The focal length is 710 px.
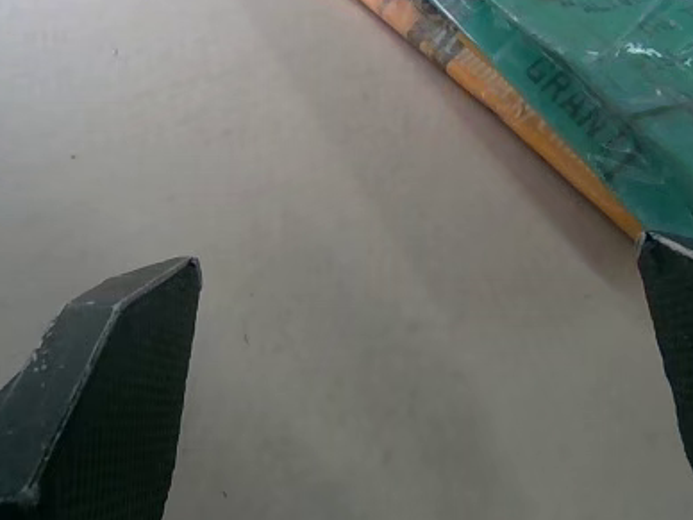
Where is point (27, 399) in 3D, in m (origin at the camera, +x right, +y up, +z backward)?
(-0.029, -0.013, -0.064)

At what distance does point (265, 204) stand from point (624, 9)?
106 millimetres

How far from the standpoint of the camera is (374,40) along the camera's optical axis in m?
0.240

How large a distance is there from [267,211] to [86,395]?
11.9cm

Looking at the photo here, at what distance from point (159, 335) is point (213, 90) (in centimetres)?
13.8

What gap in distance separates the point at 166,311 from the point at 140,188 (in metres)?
0.099

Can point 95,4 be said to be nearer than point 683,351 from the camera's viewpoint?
No

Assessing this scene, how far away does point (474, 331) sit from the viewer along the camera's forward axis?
6.61 inches

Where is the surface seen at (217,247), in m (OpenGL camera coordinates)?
(-0.031, 0.003, -0.171)

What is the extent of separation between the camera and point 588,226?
198 mm

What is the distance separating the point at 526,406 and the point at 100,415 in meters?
0.112

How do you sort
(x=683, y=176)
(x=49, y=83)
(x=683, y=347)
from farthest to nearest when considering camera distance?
(x=49, y=83) → (x=683, y=176) → (x=683, y=347)

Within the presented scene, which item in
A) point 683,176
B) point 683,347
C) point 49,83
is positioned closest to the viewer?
point 683,347

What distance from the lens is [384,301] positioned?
17.0 centimetres

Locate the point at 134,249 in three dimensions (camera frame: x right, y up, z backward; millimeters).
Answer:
(-50, 3, -166)

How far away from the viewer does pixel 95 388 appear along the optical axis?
67 mm

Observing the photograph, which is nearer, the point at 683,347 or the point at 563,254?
the point at 683,347

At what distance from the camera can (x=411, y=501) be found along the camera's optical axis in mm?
141

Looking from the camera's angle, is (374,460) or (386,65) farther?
(386,65)

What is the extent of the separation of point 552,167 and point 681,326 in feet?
0.416

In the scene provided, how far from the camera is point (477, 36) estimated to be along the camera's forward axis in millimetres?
179

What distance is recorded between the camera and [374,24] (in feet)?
0.795

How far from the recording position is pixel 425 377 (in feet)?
0.514
